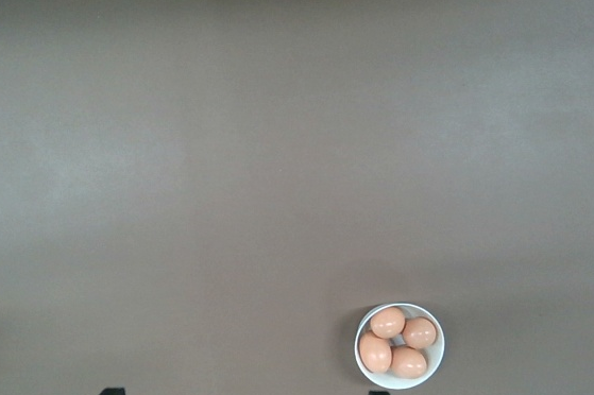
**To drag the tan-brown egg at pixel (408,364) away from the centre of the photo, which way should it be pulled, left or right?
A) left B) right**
B)

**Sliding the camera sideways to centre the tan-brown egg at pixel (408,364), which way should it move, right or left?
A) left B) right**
B)

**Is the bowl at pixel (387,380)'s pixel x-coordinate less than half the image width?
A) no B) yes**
A)

